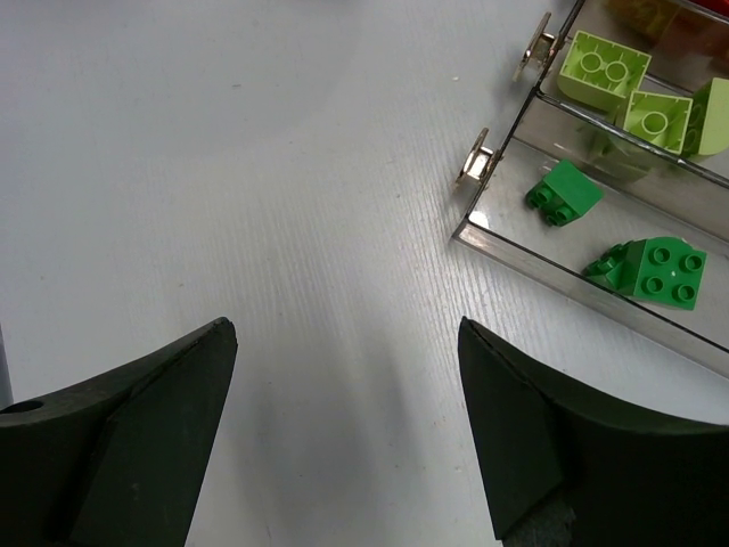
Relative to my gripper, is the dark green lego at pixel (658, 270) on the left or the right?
right
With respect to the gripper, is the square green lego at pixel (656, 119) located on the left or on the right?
right
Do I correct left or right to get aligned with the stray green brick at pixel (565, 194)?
right
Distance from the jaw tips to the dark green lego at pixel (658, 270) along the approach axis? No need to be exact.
71mm
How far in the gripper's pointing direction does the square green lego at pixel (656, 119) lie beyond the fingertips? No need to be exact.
146mm
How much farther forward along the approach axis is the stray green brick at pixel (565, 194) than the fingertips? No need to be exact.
122mm
